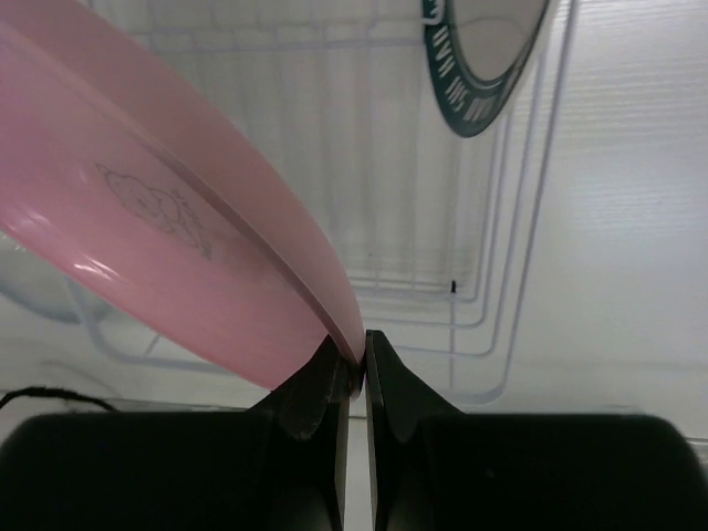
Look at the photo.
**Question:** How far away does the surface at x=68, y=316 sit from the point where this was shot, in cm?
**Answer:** 45.6 centimeters

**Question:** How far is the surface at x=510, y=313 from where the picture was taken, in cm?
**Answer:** 38.5 centimeters

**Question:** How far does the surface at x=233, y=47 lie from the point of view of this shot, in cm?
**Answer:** 30.1 centimeters

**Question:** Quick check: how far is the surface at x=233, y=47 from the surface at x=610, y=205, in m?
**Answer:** 0.292 meters

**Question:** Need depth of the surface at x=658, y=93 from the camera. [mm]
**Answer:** 273 millimeters

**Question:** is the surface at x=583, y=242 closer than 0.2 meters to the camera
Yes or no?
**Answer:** No

